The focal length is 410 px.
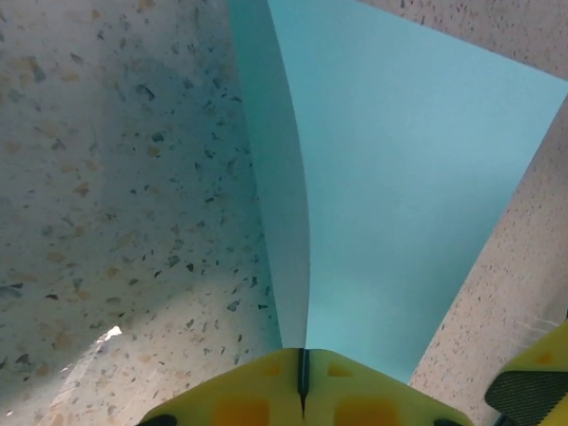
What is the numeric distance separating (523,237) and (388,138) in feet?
0.91

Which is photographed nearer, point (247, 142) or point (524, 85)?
point (524, 85)

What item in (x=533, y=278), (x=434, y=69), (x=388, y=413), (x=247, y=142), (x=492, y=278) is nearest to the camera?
(x=388, y=413)

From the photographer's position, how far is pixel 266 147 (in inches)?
4.08

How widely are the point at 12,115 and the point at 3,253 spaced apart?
2.7 cm

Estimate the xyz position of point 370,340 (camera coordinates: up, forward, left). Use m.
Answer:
(-0.038, 0.121, -0.026)

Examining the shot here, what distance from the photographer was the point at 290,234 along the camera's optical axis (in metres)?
0.11

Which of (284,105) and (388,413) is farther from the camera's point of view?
(284,105)

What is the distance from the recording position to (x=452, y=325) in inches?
9.68

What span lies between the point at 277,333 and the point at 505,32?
20.8 centimetres

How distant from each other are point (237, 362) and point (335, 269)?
0.05 meters

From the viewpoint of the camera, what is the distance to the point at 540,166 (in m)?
0.31

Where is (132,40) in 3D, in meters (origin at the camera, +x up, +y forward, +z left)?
(0.038, 0.092, 0.033)

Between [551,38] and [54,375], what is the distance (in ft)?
1.12

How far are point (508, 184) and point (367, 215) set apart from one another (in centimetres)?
3.6

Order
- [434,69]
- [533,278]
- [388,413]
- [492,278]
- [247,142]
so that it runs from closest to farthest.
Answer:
[388,413]
[434,69]
[247,142]
[492,278]
[533,278]

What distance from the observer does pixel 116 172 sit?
9.5 centimetres

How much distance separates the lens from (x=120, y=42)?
0.297ft

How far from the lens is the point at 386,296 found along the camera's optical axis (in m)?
0.12

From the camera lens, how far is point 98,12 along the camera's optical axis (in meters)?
0.09

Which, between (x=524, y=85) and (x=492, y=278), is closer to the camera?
(x=524, y=85)

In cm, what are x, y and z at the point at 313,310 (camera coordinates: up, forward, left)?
(-2.7, 11.3, -0.8)

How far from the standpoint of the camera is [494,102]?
89 millimetres
